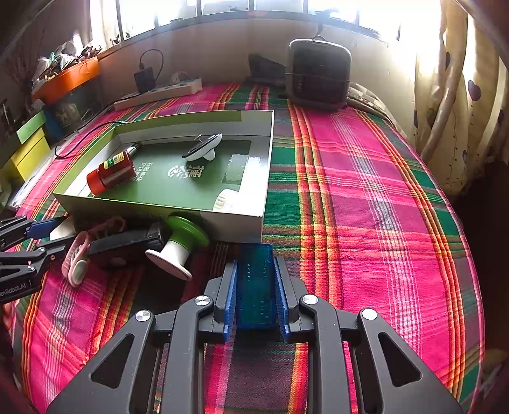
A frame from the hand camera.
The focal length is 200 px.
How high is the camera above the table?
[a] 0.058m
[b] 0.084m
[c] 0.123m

c

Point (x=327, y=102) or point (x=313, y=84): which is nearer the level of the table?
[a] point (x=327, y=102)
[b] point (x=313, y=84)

a

